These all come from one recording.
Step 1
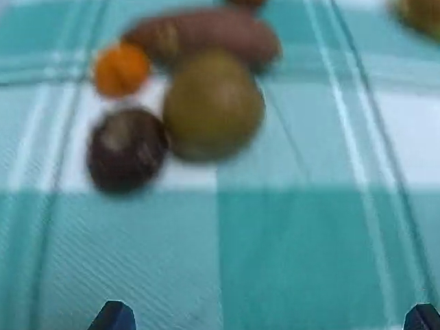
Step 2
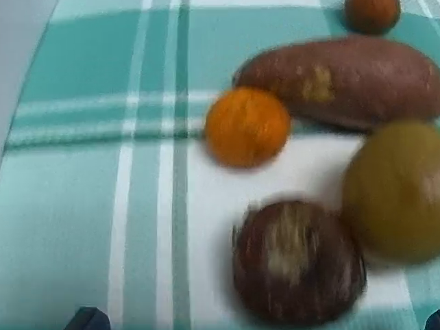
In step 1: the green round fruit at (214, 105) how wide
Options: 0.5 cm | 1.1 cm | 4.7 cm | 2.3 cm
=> 4.7 cm
